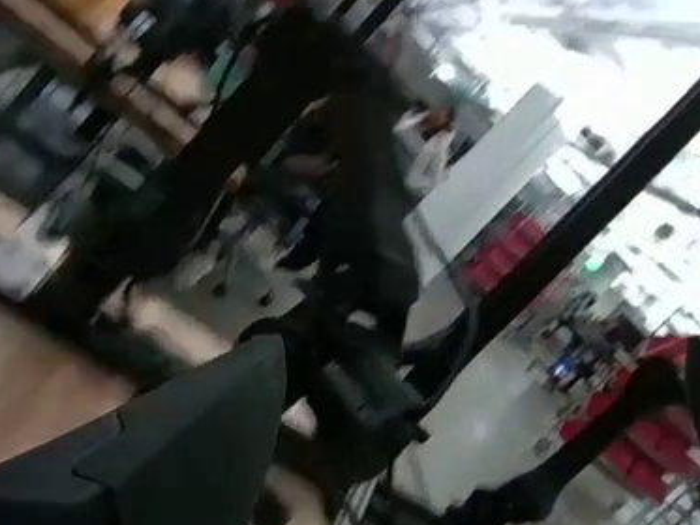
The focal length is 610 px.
Report the depth value at the surface at <186, 488>. I need it in inches. A rough figure will do. Return JSON.
=> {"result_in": 3}
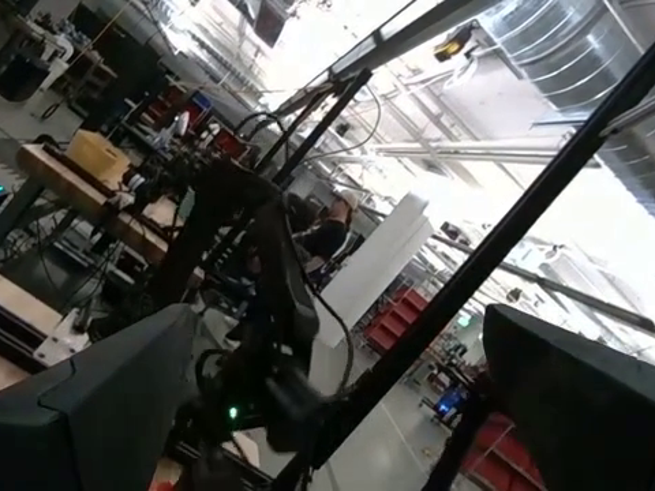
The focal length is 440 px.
Report the depth value at the surface at <620, 75>. I need it in inches. A rough figure will do. Return JSON.
=> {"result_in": 89}
